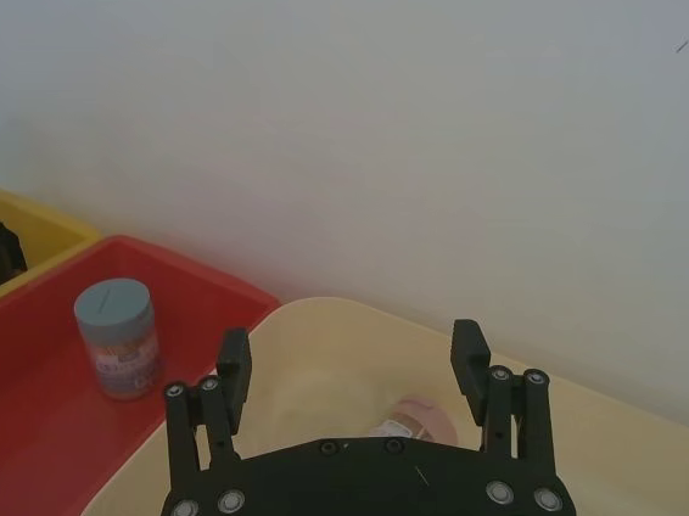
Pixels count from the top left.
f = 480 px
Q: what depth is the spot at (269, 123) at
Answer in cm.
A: approx. 33.9 centimetres
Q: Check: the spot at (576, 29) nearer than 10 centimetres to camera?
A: nope
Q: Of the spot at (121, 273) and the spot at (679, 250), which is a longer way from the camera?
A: the spot at (121, 273)
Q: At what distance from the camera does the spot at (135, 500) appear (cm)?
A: approx. 23.8 centimetres
